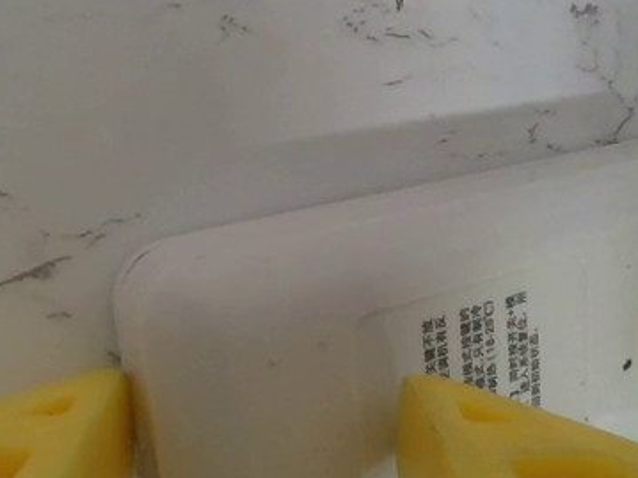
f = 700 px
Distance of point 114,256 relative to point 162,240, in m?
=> roughly 0.007 metres
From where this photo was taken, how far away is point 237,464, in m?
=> roughly 0.087 metres
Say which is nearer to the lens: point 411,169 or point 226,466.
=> point 226,466
